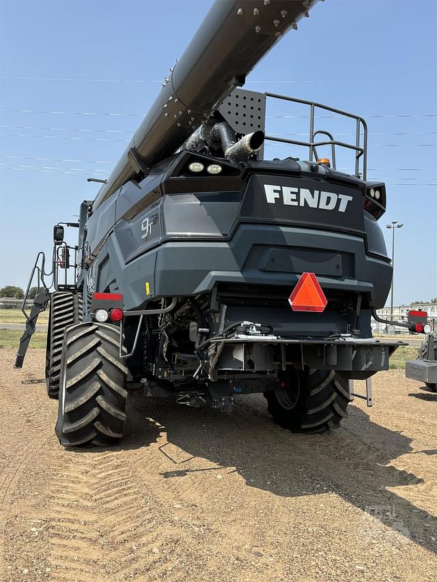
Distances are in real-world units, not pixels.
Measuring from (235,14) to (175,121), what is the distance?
134cm

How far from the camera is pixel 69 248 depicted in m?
9.38

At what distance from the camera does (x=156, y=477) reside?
12.7ft

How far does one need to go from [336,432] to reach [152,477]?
252 centimetres

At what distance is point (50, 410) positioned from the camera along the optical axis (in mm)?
6445

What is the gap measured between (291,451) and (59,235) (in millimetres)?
6802

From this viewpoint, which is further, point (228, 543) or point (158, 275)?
point (158, 275)

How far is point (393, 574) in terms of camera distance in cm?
250

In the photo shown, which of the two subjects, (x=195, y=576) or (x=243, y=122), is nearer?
(x=195, y=576)

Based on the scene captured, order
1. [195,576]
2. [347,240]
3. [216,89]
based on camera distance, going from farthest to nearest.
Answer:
[347,240] > [216,89] > [195,576]

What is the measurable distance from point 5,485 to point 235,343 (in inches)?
81.4

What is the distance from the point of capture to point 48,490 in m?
3.52

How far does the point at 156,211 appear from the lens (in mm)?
4223

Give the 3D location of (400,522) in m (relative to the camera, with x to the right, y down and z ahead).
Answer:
(1.22, 1.55, 3.15)

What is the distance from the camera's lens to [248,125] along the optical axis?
4828mm

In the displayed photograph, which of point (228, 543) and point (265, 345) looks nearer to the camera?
point (228, 543)

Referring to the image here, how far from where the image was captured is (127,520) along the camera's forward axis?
121 inches

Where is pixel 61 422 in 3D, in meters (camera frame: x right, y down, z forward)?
(-1.49, 1.24, 4.45)

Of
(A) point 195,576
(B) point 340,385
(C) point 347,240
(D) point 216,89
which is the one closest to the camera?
(A) point 195,576

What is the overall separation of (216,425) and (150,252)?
2525 millimetres

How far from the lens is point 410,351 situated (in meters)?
18.7

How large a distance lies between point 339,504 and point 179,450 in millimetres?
1746

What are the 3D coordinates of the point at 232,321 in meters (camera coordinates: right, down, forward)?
(0.12, 0.26, 4.06)
